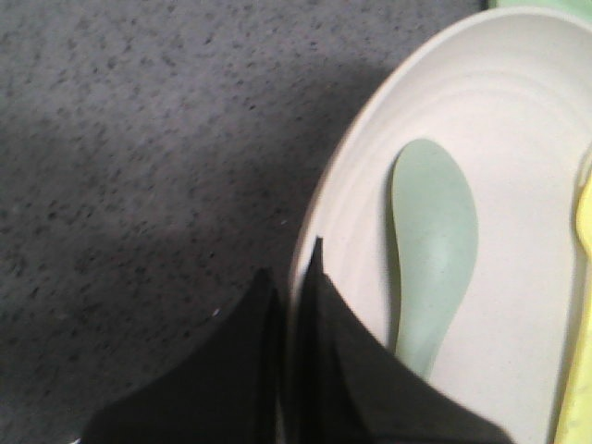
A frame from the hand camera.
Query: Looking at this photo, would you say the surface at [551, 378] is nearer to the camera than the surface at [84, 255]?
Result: Nope
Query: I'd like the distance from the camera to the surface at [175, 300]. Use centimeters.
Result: 18.1 cm
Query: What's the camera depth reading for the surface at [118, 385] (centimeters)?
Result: 16.6 cm
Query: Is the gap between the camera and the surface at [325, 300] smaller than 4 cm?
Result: Nope
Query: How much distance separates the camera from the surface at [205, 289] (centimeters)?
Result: 18.8 cm
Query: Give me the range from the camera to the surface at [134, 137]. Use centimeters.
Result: 18.5 cm
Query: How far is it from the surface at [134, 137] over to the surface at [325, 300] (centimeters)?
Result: 12.1 cm
